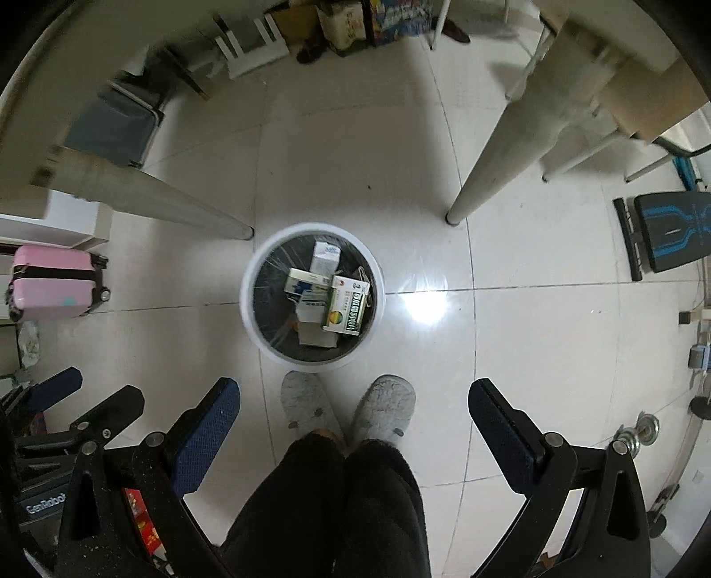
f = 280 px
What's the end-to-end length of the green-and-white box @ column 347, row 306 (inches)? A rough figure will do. around 4 in
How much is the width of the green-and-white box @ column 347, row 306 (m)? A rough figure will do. 0.06 m or so.
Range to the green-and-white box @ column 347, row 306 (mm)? The depth is 463 mm.
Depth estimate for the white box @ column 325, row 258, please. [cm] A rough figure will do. Estimated at 48 cm.
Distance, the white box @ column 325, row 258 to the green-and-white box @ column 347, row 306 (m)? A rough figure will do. Somewhere around 0.10 m.
